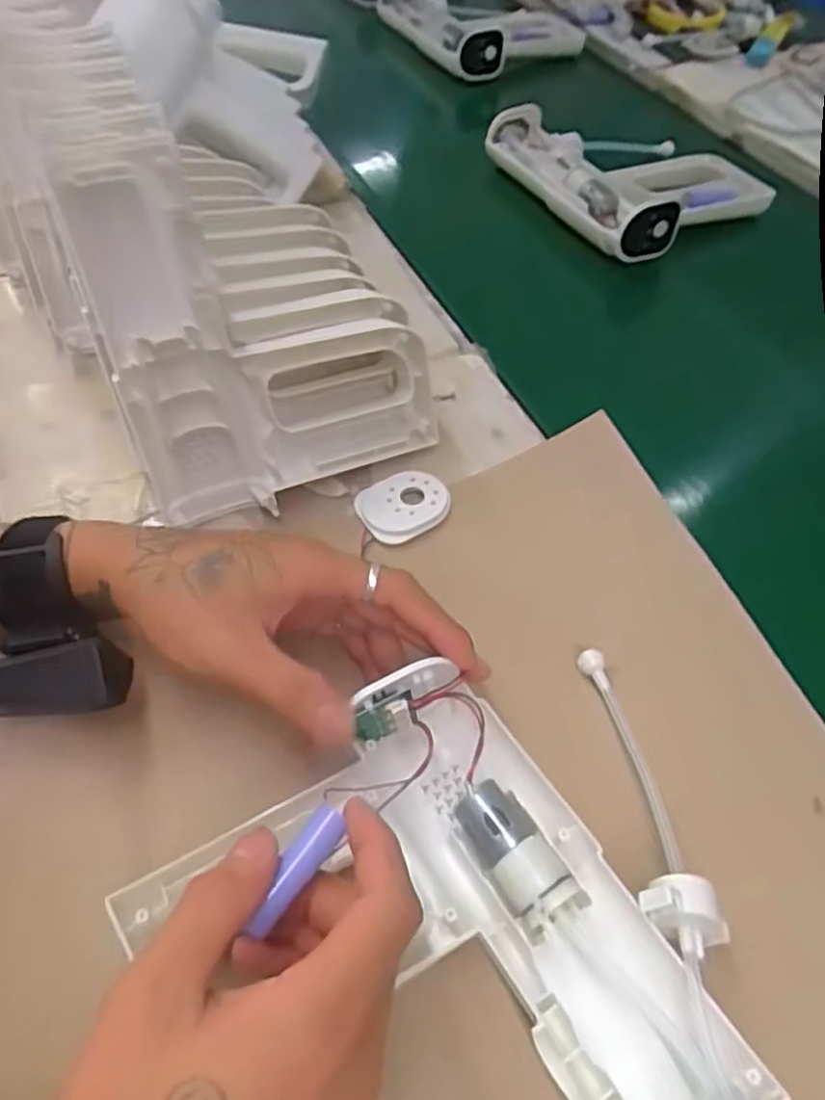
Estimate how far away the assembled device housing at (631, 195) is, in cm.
67.2
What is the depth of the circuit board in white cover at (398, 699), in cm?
34.2
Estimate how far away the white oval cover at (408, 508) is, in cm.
45.7
